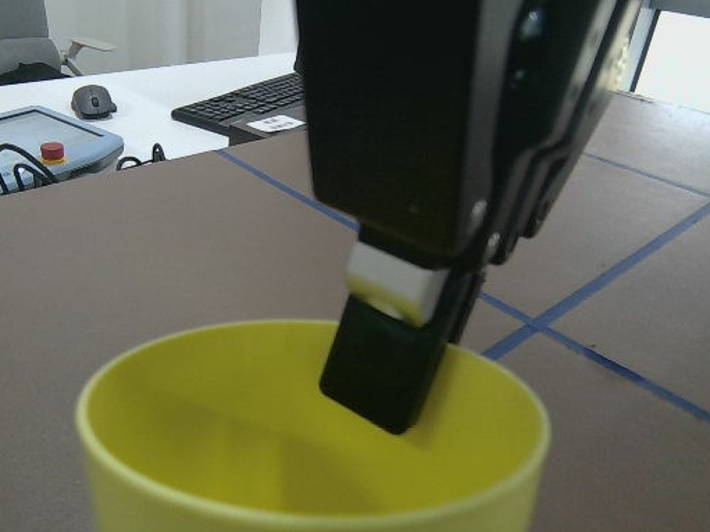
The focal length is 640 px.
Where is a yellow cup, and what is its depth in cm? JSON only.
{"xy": [223, 463], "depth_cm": 16.0}
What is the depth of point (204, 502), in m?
0.09
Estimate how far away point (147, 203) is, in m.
0.59
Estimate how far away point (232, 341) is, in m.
0.16
